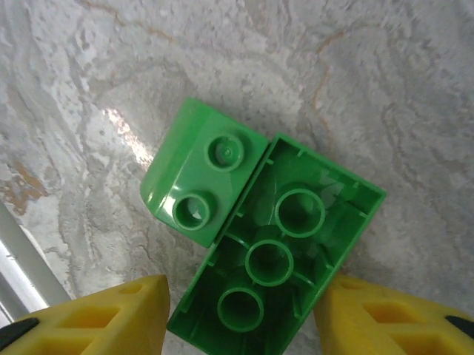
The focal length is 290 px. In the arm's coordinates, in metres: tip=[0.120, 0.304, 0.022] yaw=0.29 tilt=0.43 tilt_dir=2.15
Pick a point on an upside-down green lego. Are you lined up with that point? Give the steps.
Upside-down green lego: at (275, 265)
Where the gripper would land: (241, 287)
Error right in the image ≈ 0.012 m
Error up in the image ≈ 0.008 m
Image right, in the arm's axes = (cos(yaw), sin(yaw)) = (cos(0.29), sin(0.29)) = (0.958, 0.286)
Image up, in the arm's axes = (-sin(yaw), cos(yaw)) = (-0.286, 0.958)
Move = error right × image right + error up × image up = 0.012 × (0.958, 0.286) + 0.008 × (-0.286, 0.958) = (0.009, 0.011) m
Goal = tip + move = (0.120, 0.304) + (0.009, 0.011) = (0.129, 0.315) m
Length of the move = √(0.009² + 0.011²) = 0.014 m
Lined up (within 0.02 m)? 0.014 < 0.02, so yes
